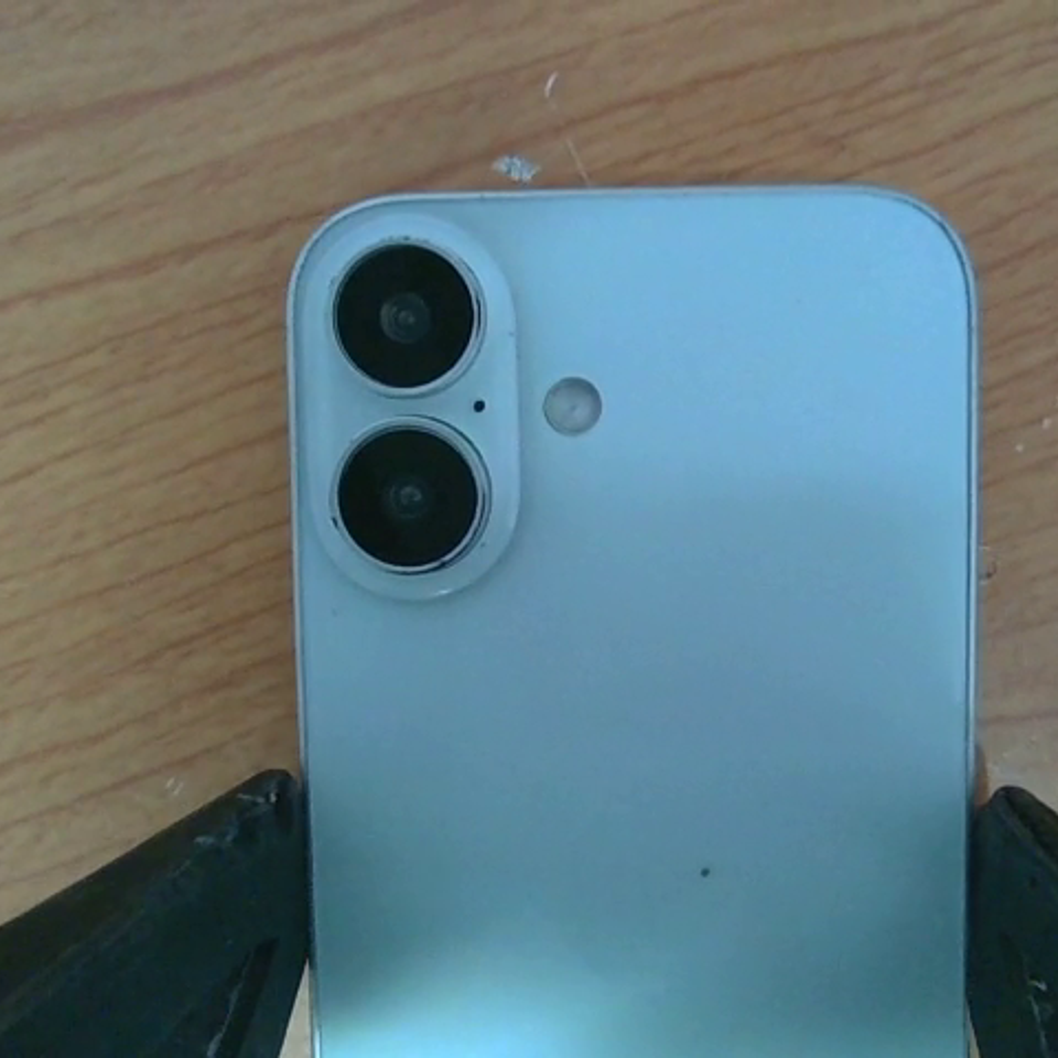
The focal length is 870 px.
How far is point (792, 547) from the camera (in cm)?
8.5
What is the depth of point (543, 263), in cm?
8.4
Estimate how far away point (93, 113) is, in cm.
9.5
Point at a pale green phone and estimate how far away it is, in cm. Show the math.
Location: (631, 660)
Opposite edges: (296, 622), (975, 622)
Size in pixels = 975 - 296 = 679 px
Physical size: about 6.8 cm
Depth = focal length * physical size / size in pixels = 870 * 6.8 / 679 = 8.7 cm
